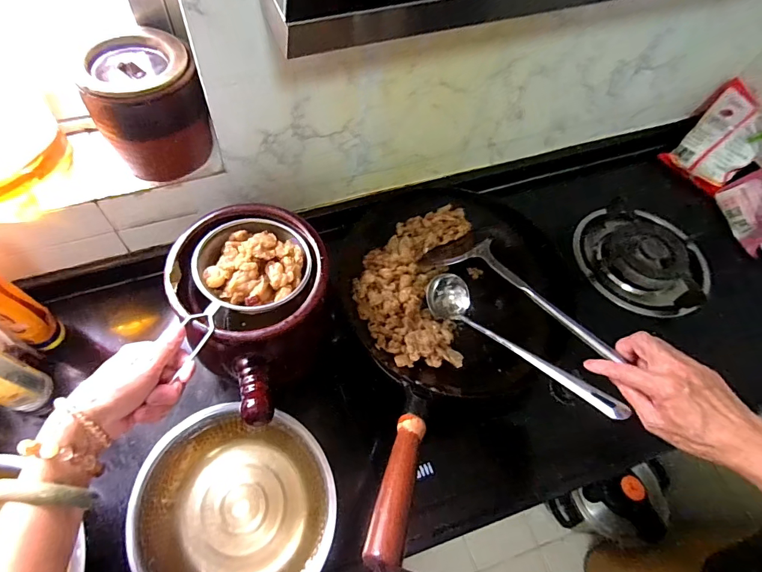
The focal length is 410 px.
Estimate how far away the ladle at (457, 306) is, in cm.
54.8
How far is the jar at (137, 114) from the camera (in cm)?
54.2
